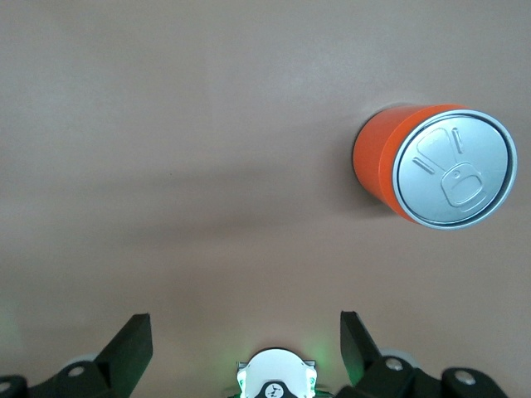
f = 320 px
Across and up/down, how far is the can located at x=437, y=162 from where the TCP is pointing? Round it. Move 24 centimetres right and 8 centimetres up to align with the can located at x=437, y=162.
